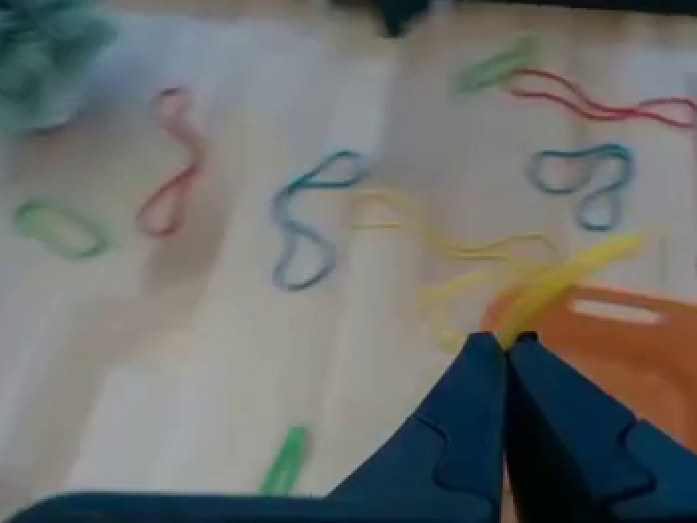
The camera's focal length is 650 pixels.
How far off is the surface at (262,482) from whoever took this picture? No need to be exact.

38 cm

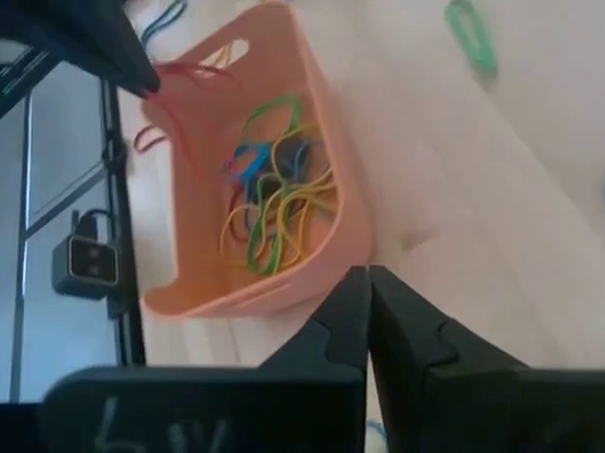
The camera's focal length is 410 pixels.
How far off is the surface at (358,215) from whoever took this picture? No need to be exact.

24 cm

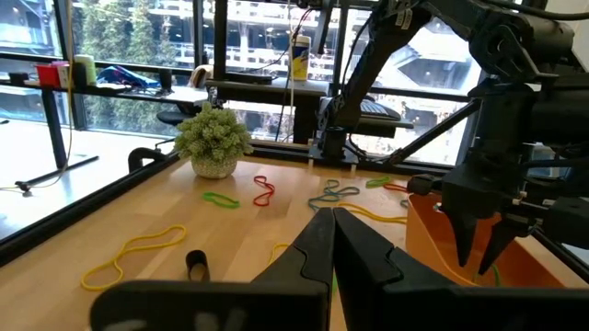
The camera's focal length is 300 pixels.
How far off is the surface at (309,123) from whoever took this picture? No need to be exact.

113 cm

